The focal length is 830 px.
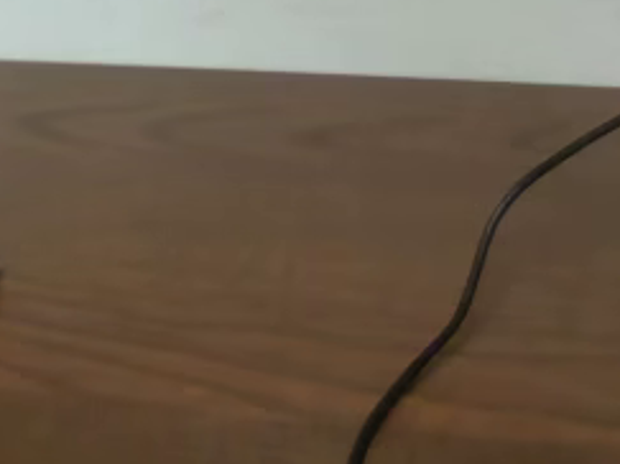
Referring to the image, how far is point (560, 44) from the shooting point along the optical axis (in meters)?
0.573

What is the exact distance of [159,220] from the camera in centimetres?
46.1

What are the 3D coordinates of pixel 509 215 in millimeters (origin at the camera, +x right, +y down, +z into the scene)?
(109, -9, 450)

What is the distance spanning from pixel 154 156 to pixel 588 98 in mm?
297

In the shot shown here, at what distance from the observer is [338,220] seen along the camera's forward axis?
452 millimetres

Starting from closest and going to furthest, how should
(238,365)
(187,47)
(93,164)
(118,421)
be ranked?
(118,421) → (238,365) → (93,164) → (187,47)

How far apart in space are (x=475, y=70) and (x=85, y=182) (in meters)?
0.286

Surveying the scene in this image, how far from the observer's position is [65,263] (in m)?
0.430

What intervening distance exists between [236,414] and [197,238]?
0.432 ft

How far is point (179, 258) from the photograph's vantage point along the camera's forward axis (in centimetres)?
42.9

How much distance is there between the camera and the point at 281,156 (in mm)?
518

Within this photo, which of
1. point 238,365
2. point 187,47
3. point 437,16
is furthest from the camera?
point 187,47

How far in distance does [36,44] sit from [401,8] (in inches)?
11.50

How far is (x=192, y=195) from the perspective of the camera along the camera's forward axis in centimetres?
48.4

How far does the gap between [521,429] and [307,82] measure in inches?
14.01

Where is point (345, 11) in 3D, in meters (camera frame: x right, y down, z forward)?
(0.026, -0.159, 0.593)

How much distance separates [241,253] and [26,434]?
14.2cm

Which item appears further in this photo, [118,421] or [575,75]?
[575,75]

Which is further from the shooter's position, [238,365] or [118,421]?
[238,365]

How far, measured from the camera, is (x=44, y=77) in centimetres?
63.9

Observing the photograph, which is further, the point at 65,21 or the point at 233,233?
the point at 65,21

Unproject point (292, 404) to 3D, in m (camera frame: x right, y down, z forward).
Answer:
(-0.007, 0.070, 0.339)

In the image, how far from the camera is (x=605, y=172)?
0.481 metres
